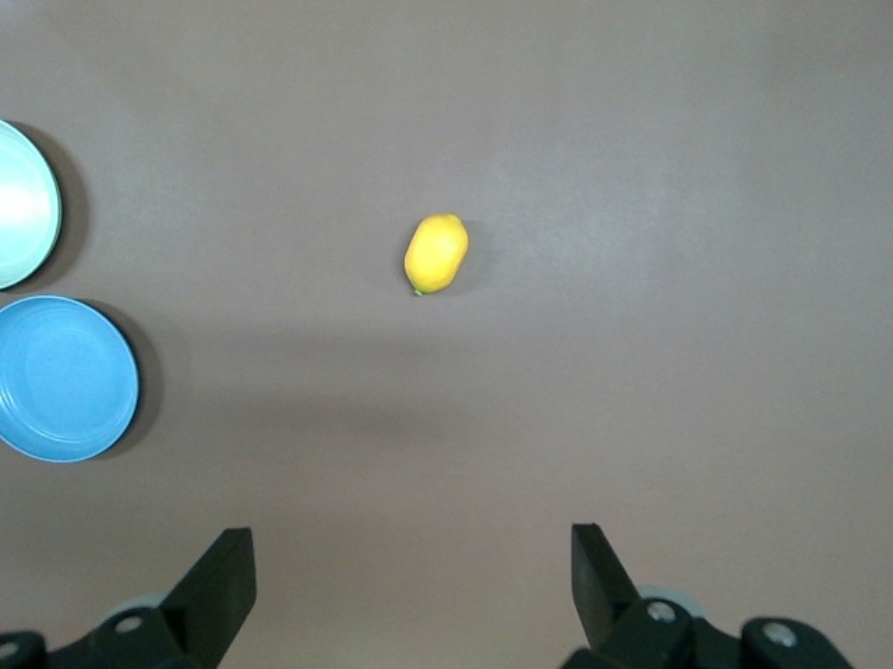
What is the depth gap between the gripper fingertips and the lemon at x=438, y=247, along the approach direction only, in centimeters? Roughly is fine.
39 centimeters.
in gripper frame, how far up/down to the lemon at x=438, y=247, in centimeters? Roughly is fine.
Up by 10 centimeters.
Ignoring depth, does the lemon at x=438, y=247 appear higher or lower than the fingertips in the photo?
Higher.
